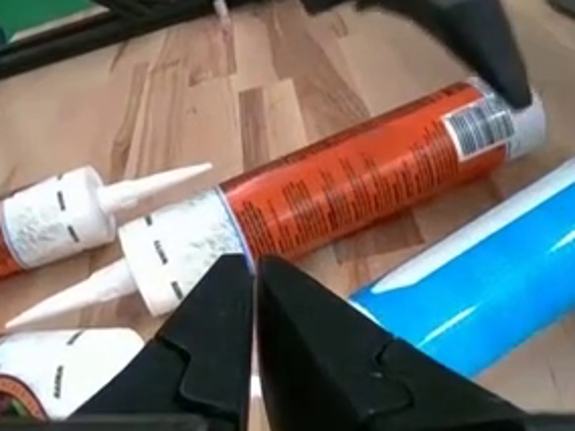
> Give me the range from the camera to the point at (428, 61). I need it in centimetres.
About 49.7cm
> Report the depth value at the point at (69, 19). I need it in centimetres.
About 83.5cm
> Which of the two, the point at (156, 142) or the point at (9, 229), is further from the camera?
The point at (156, 142)
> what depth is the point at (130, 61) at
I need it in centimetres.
About 68.4cm
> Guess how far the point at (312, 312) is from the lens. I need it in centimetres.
About 8.4cm
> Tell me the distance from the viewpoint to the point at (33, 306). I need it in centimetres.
About 37.3cm
